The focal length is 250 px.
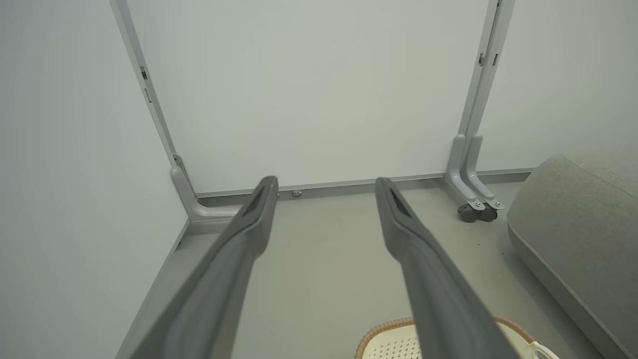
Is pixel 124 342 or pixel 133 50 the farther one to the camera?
pixel 133 50

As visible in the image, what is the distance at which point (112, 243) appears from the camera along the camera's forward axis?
0.436 metres

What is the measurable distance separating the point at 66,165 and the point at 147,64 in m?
0.393

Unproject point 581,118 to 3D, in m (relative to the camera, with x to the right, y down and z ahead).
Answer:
(0.961, -0.188, 0.855)

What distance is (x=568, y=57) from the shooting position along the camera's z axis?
0.736 metres

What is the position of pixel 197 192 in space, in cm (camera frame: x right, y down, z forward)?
(-43.1, 7.9, 84.5)

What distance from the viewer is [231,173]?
824 mm

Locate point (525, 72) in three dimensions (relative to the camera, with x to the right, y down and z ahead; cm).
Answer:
(64.8, -31.0, 75.0)

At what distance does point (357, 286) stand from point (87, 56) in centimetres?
74.1

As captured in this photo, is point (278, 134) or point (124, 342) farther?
point (278, 134)

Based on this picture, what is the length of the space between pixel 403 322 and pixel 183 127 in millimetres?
745

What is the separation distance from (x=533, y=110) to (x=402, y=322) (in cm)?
86.3

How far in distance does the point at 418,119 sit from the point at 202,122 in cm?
68.0

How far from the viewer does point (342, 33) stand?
64.9cm

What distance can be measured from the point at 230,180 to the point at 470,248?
0.785 m

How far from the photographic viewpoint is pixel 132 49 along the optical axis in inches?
20.74

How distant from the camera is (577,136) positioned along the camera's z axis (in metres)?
0.892

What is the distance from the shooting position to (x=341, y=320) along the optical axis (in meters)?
0.552

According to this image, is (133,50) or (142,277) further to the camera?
(133,50)

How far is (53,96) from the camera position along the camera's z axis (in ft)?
1.107

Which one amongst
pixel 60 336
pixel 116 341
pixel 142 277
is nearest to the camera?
pixel 60 336

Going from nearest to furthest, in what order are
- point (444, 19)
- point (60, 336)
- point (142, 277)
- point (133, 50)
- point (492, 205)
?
1. point (60, 336)
2. point (142, 277)
3. point (133, 50)
4. point (444, 19)
5. point (492, 205)

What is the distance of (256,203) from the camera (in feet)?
0.308
